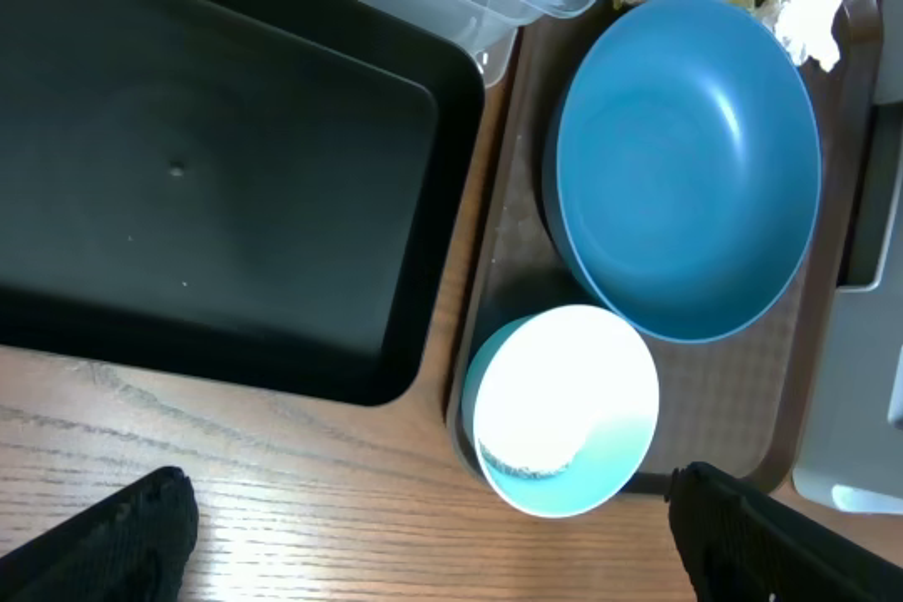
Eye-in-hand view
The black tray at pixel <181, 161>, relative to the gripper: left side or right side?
left
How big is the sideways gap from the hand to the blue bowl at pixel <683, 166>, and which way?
right by 171 millimetres
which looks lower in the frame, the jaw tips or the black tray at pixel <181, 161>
the jaw tips
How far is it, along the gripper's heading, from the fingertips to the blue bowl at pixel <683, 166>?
298 millimetres
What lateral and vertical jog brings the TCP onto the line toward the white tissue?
right by 258 millimetres and up by 75 millimetres
